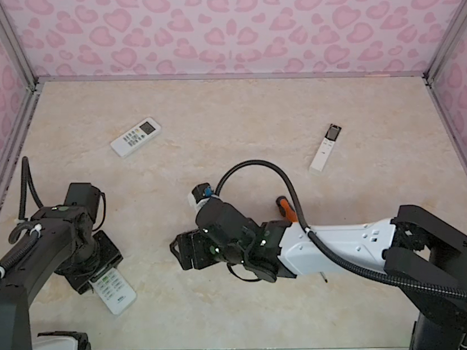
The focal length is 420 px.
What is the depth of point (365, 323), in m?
0.818
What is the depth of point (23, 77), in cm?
121.4
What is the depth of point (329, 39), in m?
1.177
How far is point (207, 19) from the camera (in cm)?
112.2
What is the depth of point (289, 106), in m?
1.161
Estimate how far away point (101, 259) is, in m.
0.783
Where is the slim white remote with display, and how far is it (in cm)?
(327, 142), 106.0 cm
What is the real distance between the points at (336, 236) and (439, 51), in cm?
87.8
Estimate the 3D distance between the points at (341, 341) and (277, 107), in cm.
58.0
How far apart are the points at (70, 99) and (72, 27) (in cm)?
20.4
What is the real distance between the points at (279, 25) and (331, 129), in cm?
30.9
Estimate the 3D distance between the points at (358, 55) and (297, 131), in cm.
31.7
